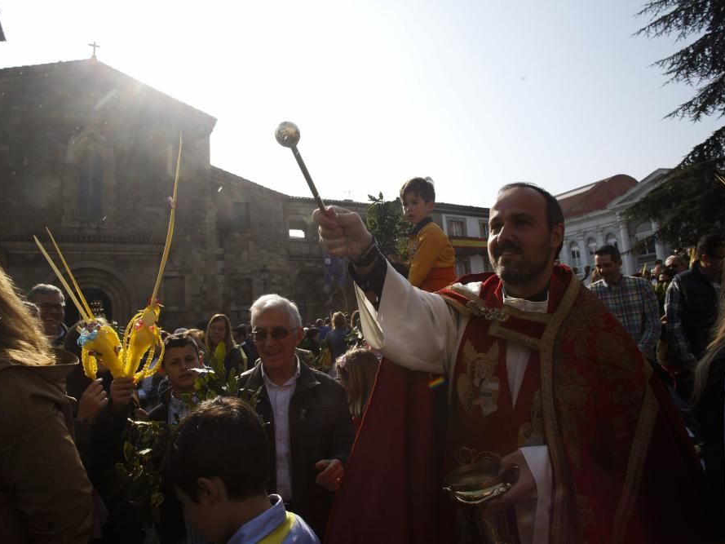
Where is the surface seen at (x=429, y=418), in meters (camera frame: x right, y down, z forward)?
(0.28, 0.62, 2.25)

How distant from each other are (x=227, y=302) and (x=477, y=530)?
72.4 ft

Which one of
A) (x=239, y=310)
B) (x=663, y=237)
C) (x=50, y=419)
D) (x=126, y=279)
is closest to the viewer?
(x=50, y=419)

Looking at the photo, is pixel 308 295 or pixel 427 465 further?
pixel 308 295

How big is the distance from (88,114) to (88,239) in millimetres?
4925

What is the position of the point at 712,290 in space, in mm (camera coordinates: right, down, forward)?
(3700, 198, 5665)

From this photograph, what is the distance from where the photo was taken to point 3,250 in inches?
694

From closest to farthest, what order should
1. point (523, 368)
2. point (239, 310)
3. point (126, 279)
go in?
point (523, 368), point (126, 279), point (239, 310)

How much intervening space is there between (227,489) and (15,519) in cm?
71

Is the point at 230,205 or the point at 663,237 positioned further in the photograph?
the point at 230,205

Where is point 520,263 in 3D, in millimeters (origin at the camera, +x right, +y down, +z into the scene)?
(697, -40, 2343)

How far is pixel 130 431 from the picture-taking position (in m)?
3.15

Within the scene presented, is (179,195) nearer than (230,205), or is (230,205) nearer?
(179,195)

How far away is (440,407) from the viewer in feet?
7.64

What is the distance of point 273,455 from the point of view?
131 inches

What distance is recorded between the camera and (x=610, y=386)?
6.98ft

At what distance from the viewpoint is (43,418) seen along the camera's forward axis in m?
1.84

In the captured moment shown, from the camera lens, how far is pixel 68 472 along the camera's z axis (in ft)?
6.05

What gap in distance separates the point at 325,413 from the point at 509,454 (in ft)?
5.30

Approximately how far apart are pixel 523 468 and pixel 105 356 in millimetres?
2287

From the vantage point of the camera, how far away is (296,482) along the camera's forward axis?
3.28m

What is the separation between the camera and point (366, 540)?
81.9 inches

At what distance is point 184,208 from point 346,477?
20073 millimetres
